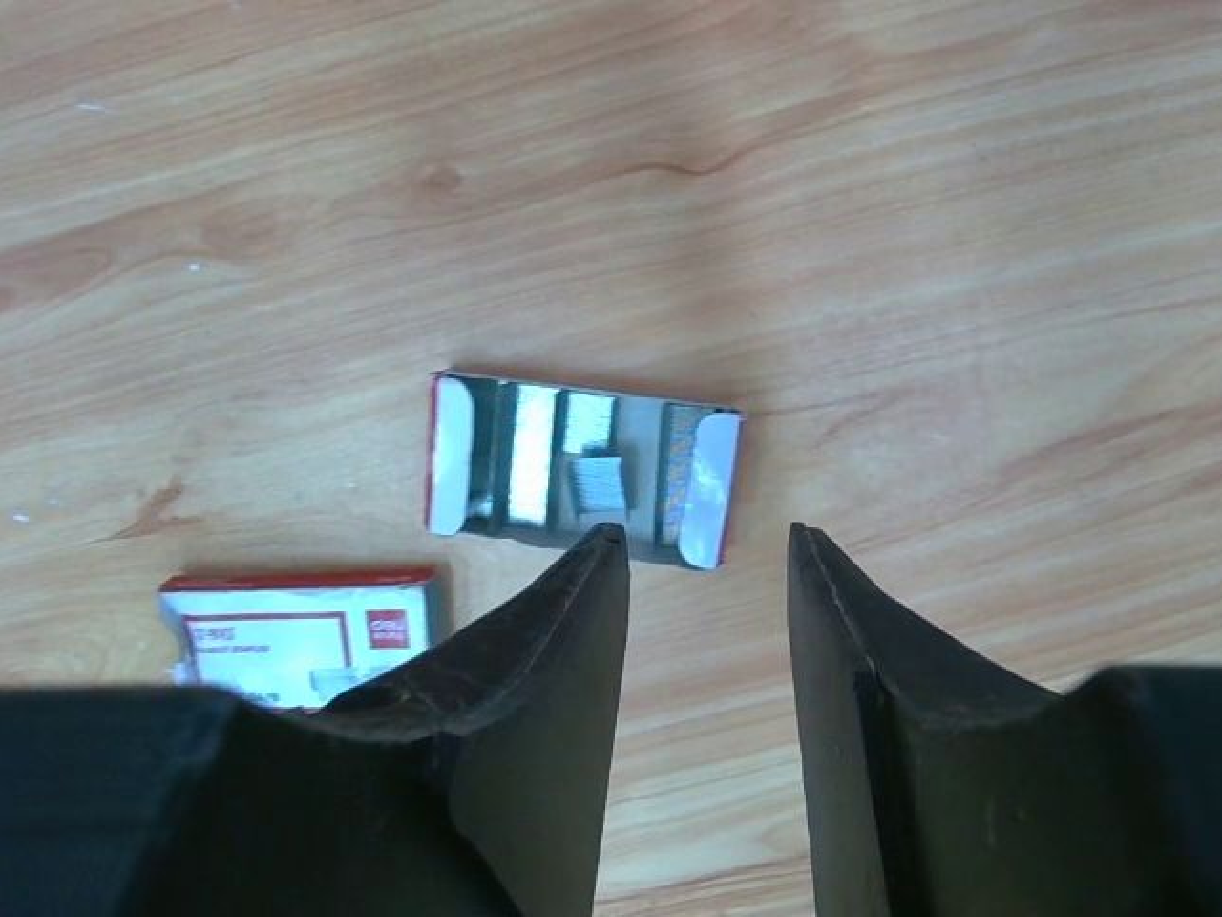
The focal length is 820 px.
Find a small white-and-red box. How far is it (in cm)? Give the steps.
Pixel: (291, 635)
Endpoints: (179, 644), (433, 635)
Span in pixels = sqrt((433 - 179)**2 + (644 - 635)**2) = 254 px
Real span ~ 6.4 cm
Distance from the camera = focal length * real span / span in pixels = 820 * 6.4 / 254 = 20.7 cm
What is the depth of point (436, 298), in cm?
19.2
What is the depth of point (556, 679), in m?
0.09
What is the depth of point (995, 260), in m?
0.19
